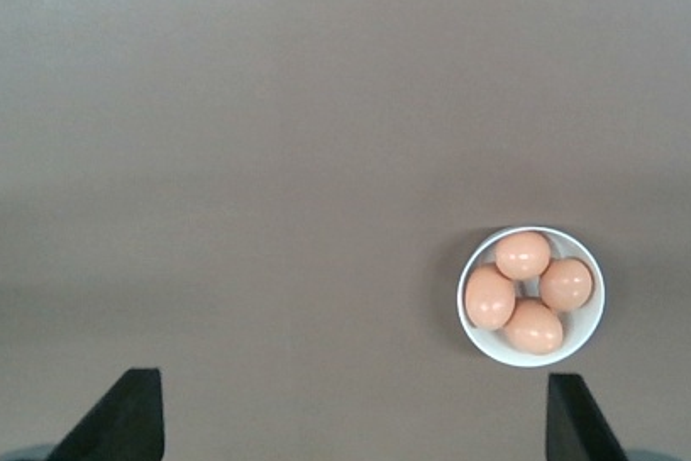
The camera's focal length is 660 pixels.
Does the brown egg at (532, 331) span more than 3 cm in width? yes
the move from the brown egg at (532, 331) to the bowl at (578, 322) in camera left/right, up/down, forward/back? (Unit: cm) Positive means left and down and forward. -4.1, -0.2, +1.7
